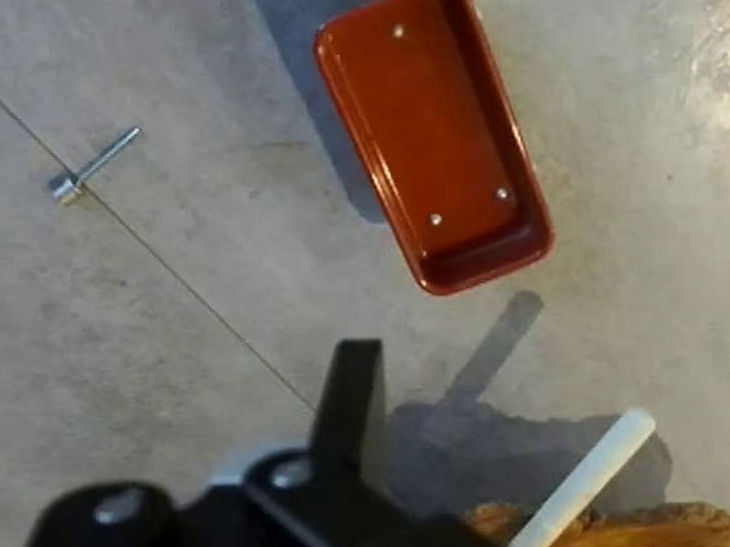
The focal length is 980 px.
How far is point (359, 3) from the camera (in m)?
0.325
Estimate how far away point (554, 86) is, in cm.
34.5
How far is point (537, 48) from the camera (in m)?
0.339
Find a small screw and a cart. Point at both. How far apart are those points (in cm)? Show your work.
Small screw: pixel (95, 168), depth ≈ 34.5 cm
Cart: pixel (435, 130), depth ≈ 33.9 cm
Offset across the image ≈ 12.1 cm
Depth offset = 34.5 − 33.9 = 0.6 cm
Total distance = √(offset across the image² + depth offset²) = √(12.1² + 0.6²) = 12.1 cm
